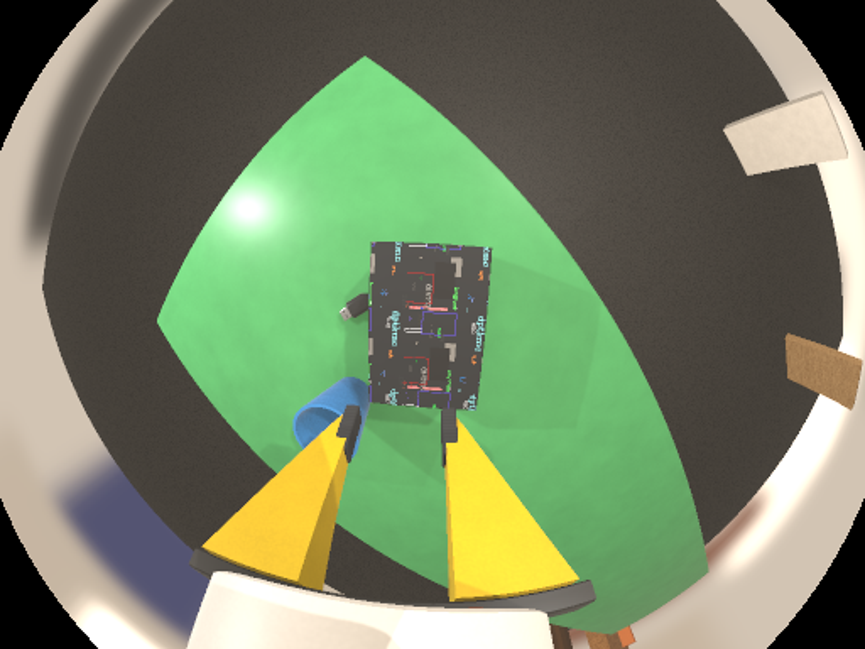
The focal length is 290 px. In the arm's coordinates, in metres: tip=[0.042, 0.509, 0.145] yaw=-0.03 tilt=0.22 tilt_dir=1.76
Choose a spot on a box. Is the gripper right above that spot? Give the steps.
Box: at (426, 323)
Where the gripper would land: (424, 334)
Error right in the image: about 0.002 m
Error up in the image: about 0.009 m
Image right, in the arm's axes = (cos(yaw), sin(yaw)) = (cos(-0.03), sin(-0.03)) = (1.000, -0.030)
Image up, in the arm's axes = (-sin(yaw), cos(yaw)) = (0.030, 1.000)
Move = error right * image right + error up * image up = 0.002 * (1.000, -0.030) + 0.009 * (0.030, 1.000) = (0.002, 0.009) m
New position = tip + move = (0.042, 0.509) + (0.002, 0.009) = (0.044, 0.518) m
Distance to move = sqrt(0.002^2 + 0.009^2) = 0.009 m
Lined up (within 0.02 m)? 0.009 < 0.02, so yes
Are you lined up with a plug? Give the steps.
Plug: at (355, 306)
Where the gripper would land: (424, 334)
Error right in the image: about -0.075 m
Error up in the image: about 0.011 m
Image right, in the arm's axes = (cos(yaw), sin(yaw)) = (cos(-0.03), sin(-0.03)) = (1.000, -0.030)
Image up, in the arm's axes = (-sin(yaw), cos(yaw)) = (0.030, 1.000)
Move = error right * image right + error up * image up = -0.075 * (1.000, -0.030) + 0.011 * (0.030, 1.000) = (-0.075, 0.013) m
New position = tip + move = (0.042, 0.509) + (-0.075, 0.013) = (-0.033, 0.522) m
Distance to move = sqrt((-0.075)^2 + 0.013^2) = 0.076 m
Lined up (within 0.02 m)? 0.076 >= 0.02, so no
